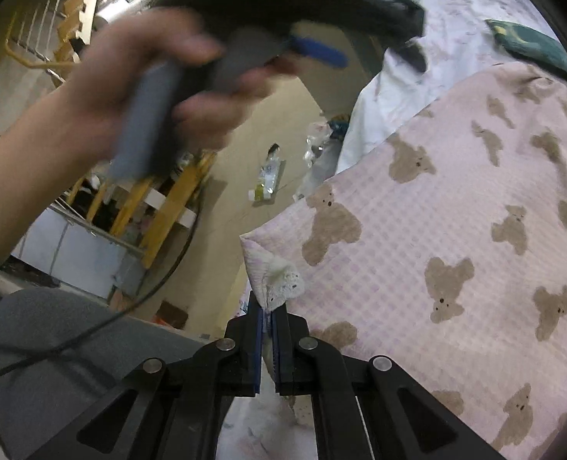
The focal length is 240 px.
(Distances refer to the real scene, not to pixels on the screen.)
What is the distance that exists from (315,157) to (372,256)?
724 mm

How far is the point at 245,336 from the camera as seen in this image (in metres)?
0.082

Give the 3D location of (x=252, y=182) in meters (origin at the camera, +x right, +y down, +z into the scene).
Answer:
(-0.148, -0.233, 1.142)

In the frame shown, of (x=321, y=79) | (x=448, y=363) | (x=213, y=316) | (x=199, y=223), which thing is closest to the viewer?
(x=448, y=363)

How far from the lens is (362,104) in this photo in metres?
0.268

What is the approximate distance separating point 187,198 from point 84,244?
113.4 cm

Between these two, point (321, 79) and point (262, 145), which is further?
point (262, 145)

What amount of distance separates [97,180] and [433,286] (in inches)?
90.19

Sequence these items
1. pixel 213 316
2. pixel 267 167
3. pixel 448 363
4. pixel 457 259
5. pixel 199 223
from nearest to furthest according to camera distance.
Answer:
pixel 448 363 → pixel 457 259 → pixel 213 316 → pixel 267 167 → pixel 199 223

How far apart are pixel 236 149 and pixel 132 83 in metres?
1.430

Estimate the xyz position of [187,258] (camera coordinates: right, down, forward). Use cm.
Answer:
(-50.9, 15.2, 118.8)

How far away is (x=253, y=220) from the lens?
3.308 ft

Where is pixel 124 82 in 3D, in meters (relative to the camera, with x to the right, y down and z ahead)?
(-0.071, -0.069, 0.076)

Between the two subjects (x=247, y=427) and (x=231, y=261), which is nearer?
(x=247, y=427)

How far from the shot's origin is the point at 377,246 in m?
0.156

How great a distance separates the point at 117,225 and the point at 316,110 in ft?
4.269

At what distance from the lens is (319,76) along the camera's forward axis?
64.7 centimetres

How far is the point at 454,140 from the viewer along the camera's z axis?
0.170m

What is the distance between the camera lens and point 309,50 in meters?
0.094

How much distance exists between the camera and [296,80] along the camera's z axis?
4.607 ft

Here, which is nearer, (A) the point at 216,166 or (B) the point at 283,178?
(B) the point at 283,178

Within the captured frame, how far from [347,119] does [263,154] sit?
58.9 centimetres

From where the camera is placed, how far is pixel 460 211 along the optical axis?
14.3 centimetres
